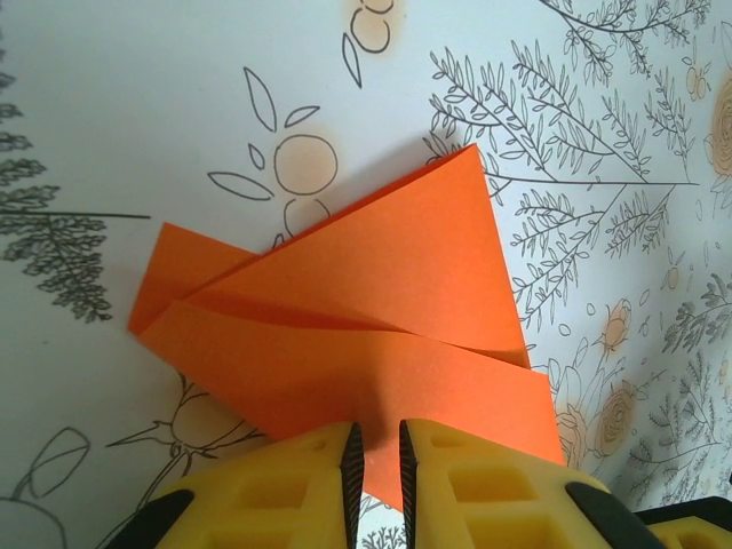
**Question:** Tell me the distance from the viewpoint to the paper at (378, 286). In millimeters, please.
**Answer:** I'd estimate 91 millimetres.

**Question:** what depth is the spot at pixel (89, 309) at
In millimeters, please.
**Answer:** I'd say 64 millimetres.

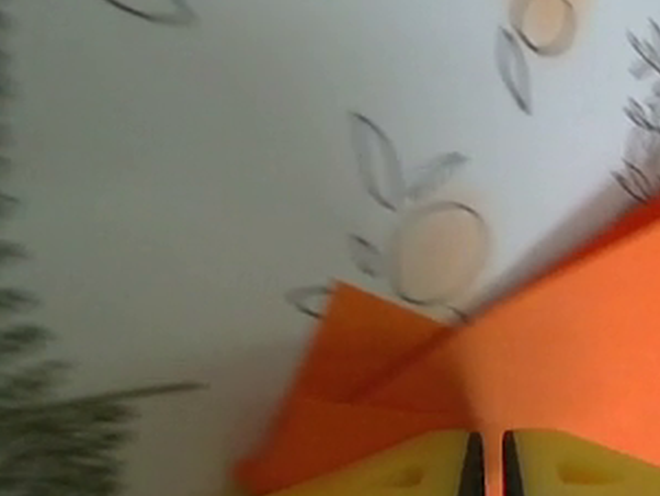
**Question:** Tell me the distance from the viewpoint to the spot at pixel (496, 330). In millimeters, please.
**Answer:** I'd estimate 96 millimetres.

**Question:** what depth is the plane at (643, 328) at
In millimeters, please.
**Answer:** I'd say 109 millimetres.

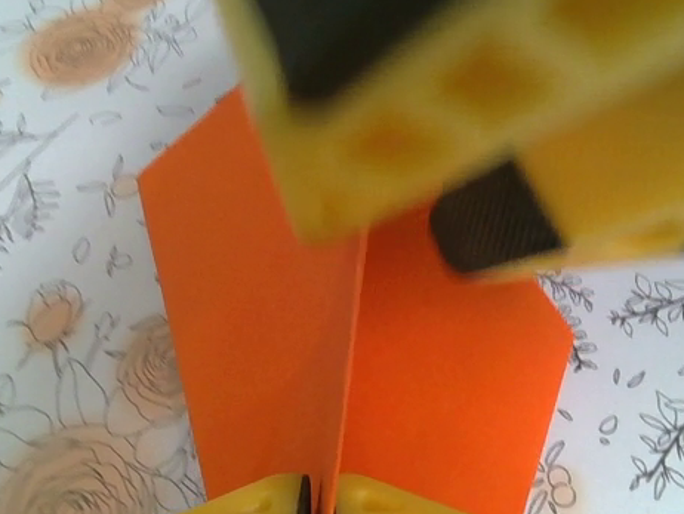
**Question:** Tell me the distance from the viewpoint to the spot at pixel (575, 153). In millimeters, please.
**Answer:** I'd estimate 83 millimetres.

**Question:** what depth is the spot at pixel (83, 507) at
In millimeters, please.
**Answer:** I'd say 128 millimetres.

